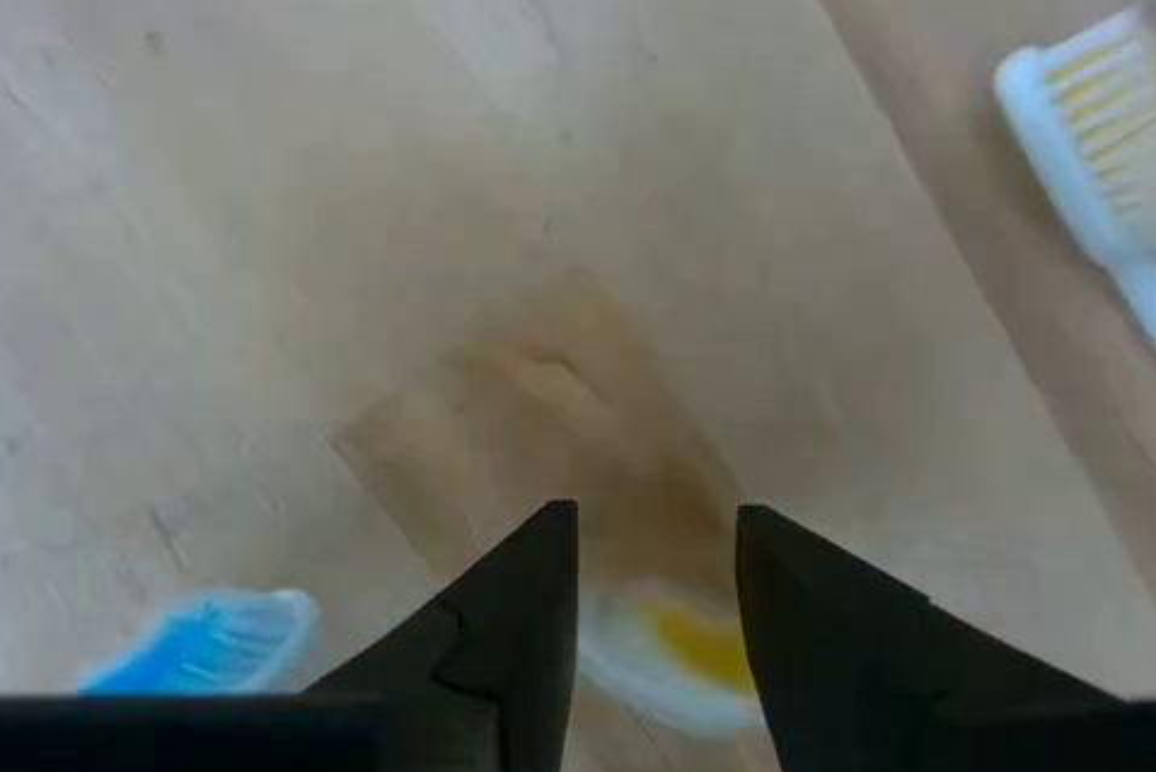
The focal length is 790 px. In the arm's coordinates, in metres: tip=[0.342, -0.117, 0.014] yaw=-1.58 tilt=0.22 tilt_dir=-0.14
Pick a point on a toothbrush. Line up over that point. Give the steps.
Toothbrush: pixel (1108, 124)
Where the gripper would land: (656, 525)
Gap right in the picture ≈ 0.053 m
Gap up in the picture ≈ 0.053 m
Picture right, in the arm's axes = (cos(yaw), sin(yaw)) = (cos(-1.58), sin(-1.58)) = (-0.009, -1.000)
Picture up, in the arm's axes = (-sin(yaw), cos(yaw)) = (1.000, -0.009)
Move = gap right × picture right + gap up × picture up = 0.053 × (-0.009, -1.000) + 0.053 × (1.000, -0.009) = (0.053, -0.053) m
New position = tip + move = (0.342, -0.117) + (0.053, -0.053) = (0.395, -0.170) m
Length of the move = √(0.053² + (-0.053)²) = 0.075 m
Already lined up (within 0.02 m)? 0.075 ≥ 0.02, so no
